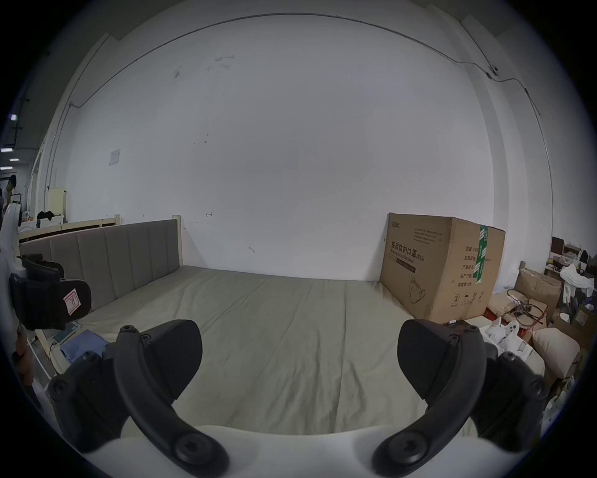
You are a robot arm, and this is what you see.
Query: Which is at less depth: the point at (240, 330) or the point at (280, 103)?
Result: point at (240, 330)
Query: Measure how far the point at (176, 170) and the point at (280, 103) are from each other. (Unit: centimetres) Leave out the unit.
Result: 92.1
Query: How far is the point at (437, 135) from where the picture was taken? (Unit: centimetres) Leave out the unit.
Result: 98.0
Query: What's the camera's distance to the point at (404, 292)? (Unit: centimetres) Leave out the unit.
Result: 83.5
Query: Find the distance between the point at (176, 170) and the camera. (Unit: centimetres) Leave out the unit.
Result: 108.9
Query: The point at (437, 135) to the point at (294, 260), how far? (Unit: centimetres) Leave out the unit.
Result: 154.0
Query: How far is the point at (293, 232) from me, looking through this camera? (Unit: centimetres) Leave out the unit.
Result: 115.1
